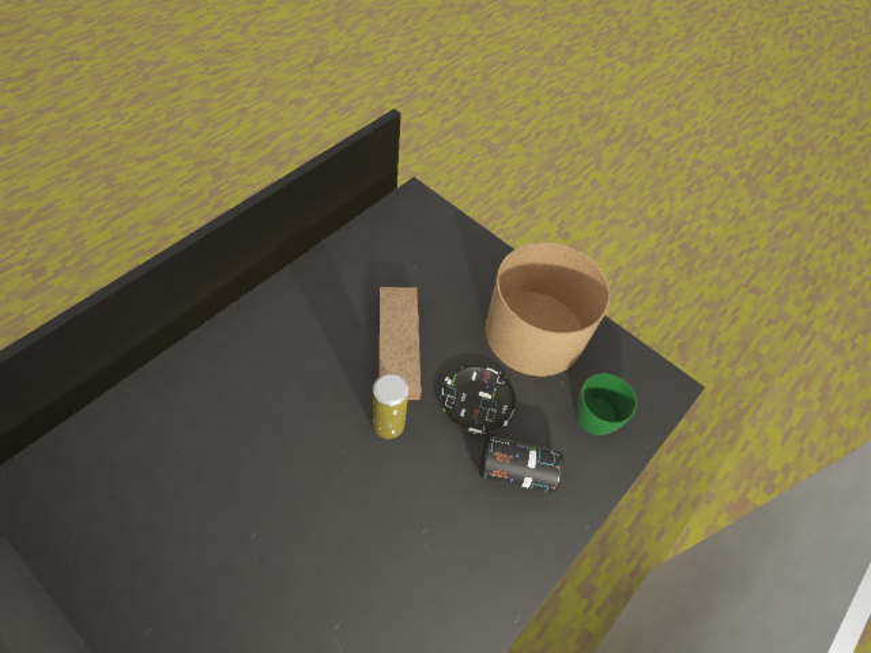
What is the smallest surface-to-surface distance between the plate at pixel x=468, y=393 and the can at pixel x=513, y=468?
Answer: 2cm
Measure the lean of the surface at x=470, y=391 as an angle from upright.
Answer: 90°
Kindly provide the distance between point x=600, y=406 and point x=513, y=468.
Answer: 23cm
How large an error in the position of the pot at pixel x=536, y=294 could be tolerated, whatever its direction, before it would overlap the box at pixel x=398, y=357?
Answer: 13cm
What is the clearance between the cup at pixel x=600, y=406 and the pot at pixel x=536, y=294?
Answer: 5cm
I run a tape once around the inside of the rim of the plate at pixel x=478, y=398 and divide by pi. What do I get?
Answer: 13cm
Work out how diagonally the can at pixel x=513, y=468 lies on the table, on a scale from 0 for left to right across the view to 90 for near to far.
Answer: 11°
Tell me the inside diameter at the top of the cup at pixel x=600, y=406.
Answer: 9cm
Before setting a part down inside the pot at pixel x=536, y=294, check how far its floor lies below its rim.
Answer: 14cm
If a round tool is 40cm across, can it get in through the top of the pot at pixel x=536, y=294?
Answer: nope
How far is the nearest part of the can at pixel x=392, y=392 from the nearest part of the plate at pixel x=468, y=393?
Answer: 7cm
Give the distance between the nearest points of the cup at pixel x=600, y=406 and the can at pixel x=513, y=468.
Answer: 8cm
